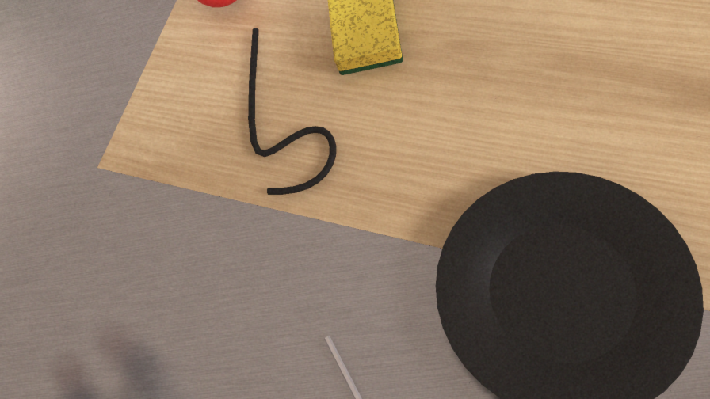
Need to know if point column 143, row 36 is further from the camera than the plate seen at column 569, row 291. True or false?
true
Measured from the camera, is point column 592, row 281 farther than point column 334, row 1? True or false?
false
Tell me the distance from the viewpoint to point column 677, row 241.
about 0.433 meters
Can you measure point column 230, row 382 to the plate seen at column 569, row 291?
about 0.275 meters
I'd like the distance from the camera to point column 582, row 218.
about 0.463 meters
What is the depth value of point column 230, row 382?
about 0.481 meters
